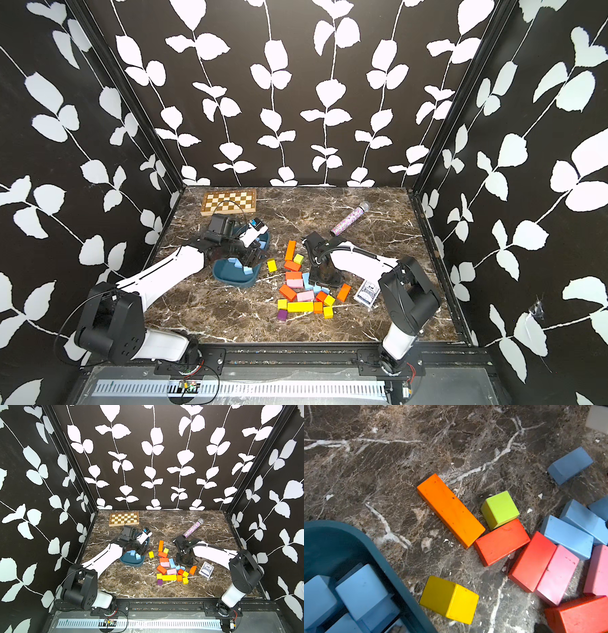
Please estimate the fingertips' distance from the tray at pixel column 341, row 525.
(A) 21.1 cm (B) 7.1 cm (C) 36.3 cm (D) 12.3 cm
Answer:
(D) 12.3 cm
